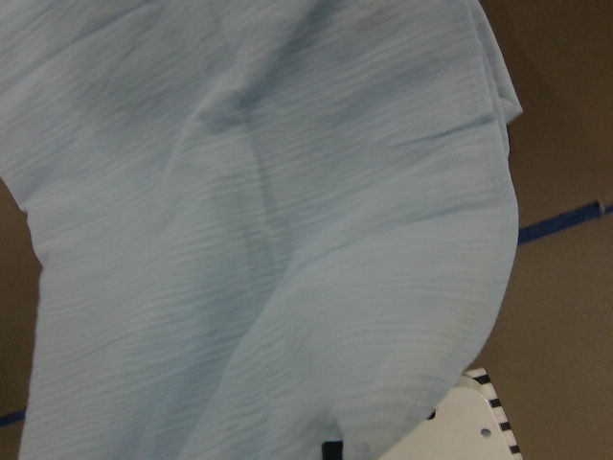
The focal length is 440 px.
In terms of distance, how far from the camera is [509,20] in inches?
10.29

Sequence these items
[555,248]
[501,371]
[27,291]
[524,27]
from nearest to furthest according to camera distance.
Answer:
[524,27] → [555,248] → [501,371] → [27,291]

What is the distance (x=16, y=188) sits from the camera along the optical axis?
0.362 m

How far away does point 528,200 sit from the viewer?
28.2cm

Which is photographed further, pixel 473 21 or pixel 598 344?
pixel 598 344

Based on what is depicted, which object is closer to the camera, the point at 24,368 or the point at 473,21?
the point at 473,21

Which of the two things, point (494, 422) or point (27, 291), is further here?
point (27, 291)

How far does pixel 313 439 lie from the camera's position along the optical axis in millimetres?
191

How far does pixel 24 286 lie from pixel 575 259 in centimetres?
43.2

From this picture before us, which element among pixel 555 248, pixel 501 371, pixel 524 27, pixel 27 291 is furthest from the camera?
pixel 27 291

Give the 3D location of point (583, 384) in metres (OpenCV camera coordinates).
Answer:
(0.187, 0.106, 0.299)

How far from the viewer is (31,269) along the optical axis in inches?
14.95

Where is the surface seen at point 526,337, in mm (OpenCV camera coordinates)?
(149, 74, 301)

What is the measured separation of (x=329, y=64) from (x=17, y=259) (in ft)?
1.018

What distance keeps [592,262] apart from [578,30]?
141 mm

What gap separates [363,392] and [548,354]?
0.181m

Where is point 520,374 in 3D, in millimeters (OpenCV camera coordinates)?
(148, 101, 307)

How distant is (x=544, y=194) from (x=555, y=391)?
13.8 centimetres

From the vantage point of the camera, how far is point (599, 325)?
0.947 feet

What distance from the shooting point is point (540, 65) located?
0.863 feet

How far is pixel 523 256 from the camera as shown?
0.949 ft

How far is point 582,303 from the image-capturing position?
0.288 m

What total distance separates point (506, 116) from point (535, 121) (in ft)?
0.058
